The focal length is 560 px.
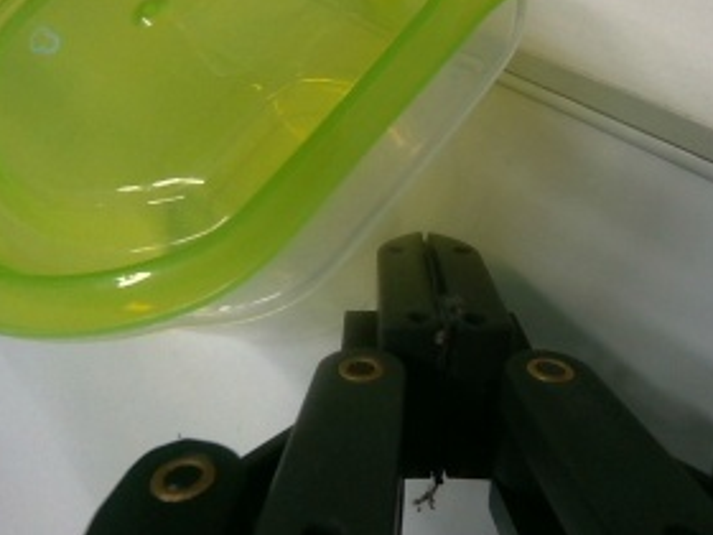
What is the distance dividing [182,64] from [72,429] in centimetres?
10.6

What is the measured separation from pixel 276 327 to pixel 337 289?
0.76 inches

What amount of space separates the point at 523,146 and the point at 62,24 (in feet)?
0.53

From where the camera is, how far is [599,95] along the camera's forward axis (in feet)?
0.37

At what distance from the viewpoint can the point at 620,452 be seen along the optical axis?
0.06 m

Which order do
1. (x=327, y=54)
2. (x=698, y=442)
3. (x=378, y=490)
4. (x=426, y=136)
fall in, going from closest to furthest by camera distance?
(x=378, y=490) → (x=698, y=442) → (x=426, y=136) → (x=327, y=54)

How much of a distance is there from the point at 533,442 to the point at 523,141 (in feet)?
0.27

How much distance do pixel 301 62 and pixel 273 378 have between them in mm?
84

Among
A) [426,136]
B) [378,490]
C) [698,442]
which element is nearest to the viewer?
[378,490]

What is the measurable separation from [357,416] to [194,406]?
0.232 feet

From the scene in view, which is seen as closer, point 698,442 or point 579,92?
point 698,442

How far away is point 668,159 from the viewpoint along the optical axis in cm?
11.1

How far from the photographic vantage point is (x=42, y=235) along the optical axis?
0.494 feet

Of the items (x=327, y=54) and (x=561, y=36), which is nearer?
(x=561, y=36)

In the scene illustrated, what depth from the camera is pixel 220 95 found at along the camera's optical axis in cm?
15.5

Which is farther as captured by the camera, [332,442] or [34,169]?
[34,169]

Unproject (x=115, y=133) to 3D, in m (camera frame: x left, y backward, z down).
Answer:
(0.070, -0.163, -0.039)

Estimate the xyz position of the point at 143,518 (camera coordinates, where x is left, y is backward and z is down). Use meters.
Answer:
(0.020, -0.053, 0.024)

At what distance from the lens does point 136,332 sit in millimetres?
126

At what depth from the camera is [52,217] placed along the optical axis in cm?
15.4

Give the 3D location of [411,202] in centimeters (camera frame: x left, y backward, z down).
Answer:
(-1.1, -10.9, -1.3)

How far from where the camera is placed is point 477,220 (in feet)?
0.39

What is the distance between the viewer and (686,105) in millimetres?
101
